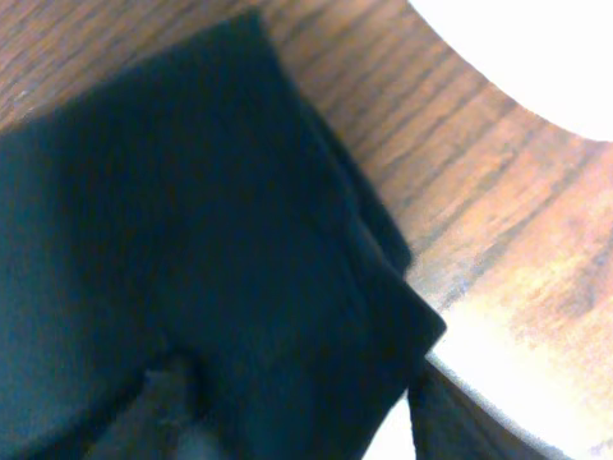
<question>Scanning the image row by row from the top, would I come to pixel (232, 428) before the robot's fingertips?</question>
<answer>No.</answer>
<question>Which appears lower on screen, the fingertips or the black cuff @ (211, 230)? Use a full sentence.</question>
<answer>In the image, the fingertips appear lower than the black cuff @ (211, 230).</answer>
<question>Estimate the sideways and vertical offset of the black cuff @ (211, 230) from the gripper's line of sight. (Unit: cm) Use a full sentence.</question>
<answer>In the plane normal to the approach direction, the tool must move to align with the black cuff @ (211, 230) by 1.9 centimetres to the left and 3.2 centimetres up.</answer>
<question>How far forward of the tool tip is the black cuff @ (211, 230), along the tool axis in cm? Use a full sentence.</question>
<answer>The black cuff @ (211, 230) lies ahead of the gripper tips, along the gripper axis, by 1.1 centimetres.</answer>
